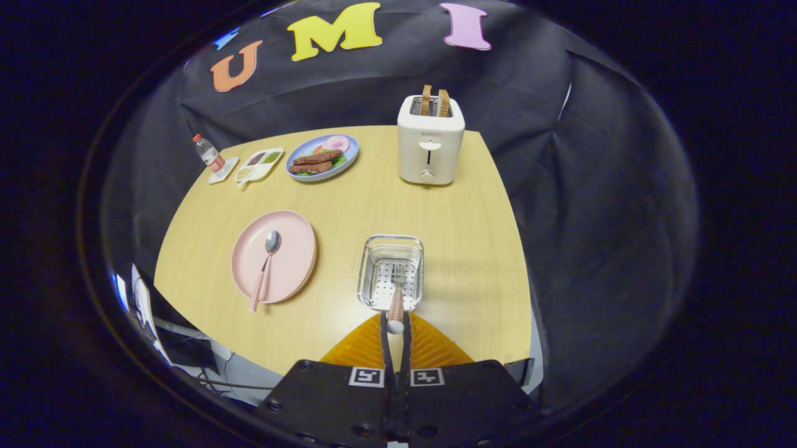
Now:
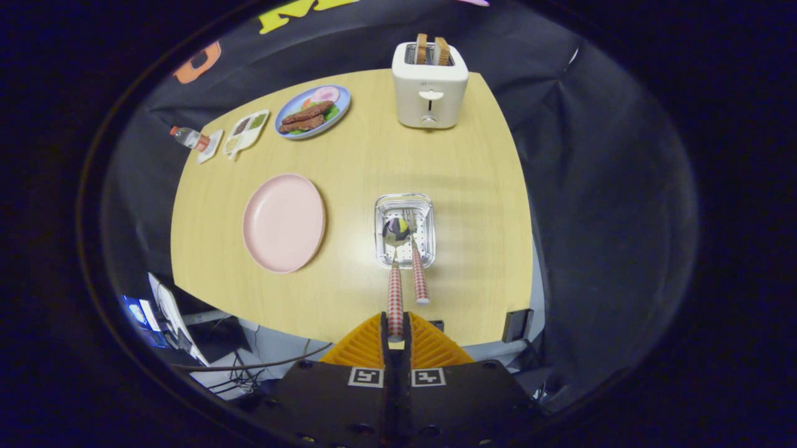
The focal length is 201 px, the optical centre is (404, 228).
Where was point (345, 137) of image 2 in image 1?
[349, 187]
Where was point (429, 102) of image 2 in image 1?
[428, 153]
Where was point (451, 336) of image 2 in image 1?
hidden
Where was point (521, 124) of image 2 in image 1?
[518, 187]
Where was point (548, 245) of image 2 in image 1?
[545, 306]
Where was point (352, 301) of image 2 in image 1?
[327, 347]
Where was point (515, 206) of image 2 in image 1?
[510, 258]
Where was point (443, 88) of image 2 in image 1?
[441, 139]
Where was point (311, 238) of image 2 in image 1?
[297, 273]
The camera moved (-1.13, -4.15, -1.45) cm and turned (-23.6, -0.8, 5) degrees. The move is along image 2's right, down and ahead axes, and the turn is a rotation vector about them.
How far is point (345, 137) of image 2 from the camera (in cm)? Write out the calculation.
Match in image 1: (349, 187)
Lens distortion: too large to triangulate
Estimated depth ≈ 38.3 cm
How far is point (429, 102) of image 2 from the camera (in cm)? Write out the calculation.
Match in image 1: (428, 153)
Lens distortion: too large to triangulate
Estimated depth ≈ 27.2 cm
